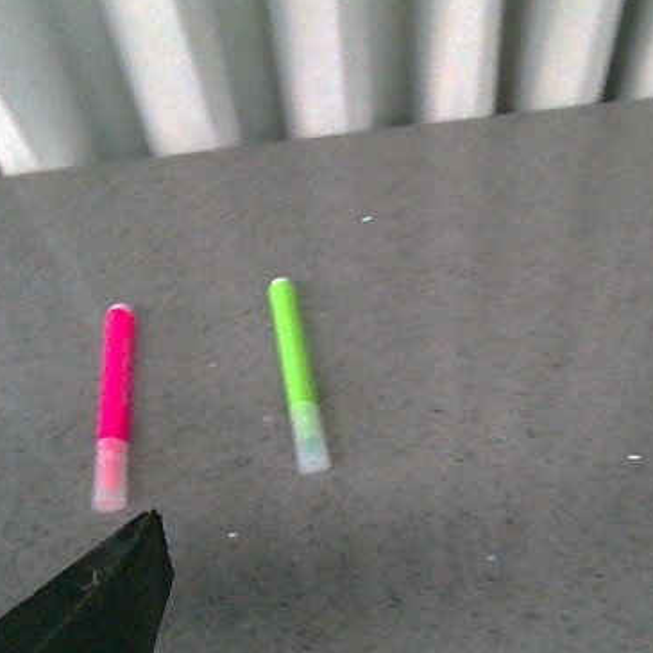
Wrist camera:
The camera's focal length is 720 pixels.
### Someone told to hand over the right one of the lime green pen @ <310, 446> and the pink pen @ <111, 473>, as seen in this photo, gives the lime green pen @ <310, 446>. Was that wrong? Answer in JSON.
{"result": "no"}

### Using column numbers that increase to the right, is the column of the pink pen @ <111, 473> the smaller number compared with the lime green pen @ <310, 446>? Answer in JSON.
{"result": "yes"}

